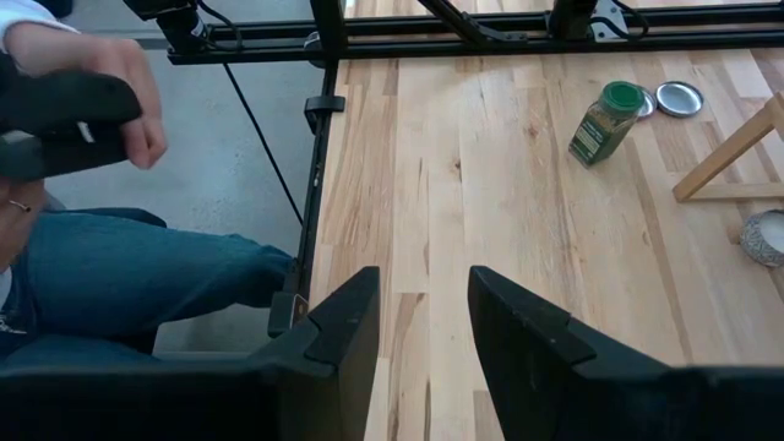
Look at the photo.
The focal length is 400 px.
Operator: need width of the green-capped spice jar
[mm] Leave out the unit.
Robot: 52
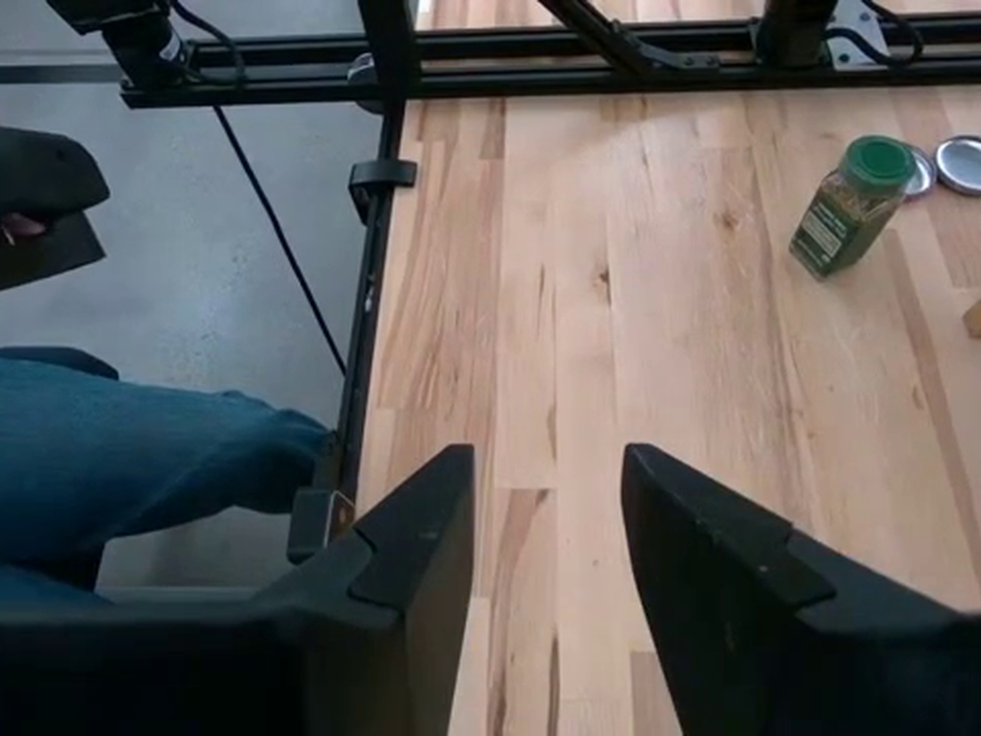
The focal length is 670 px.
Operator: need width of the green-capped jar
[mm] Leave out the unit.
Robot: 50
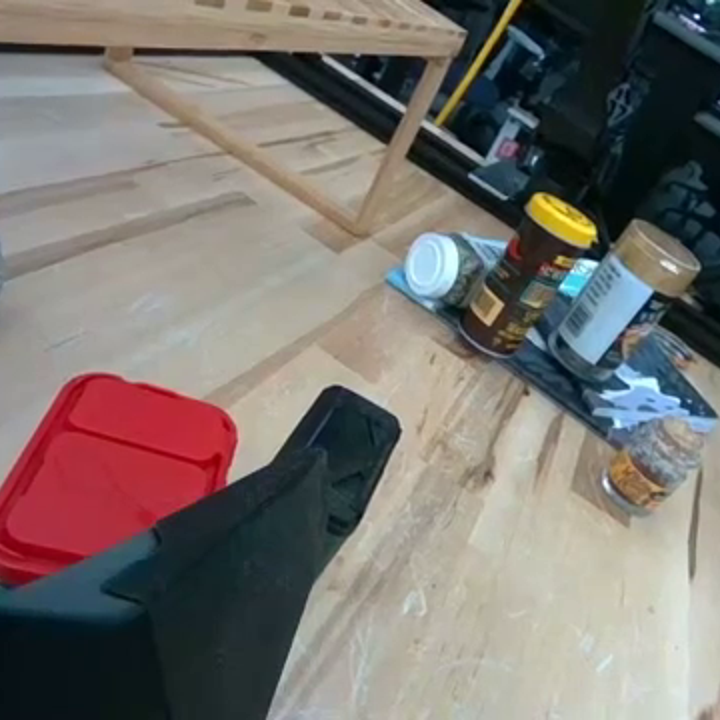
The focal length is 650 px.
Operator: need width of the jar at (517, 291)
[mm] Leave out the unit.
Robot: 43
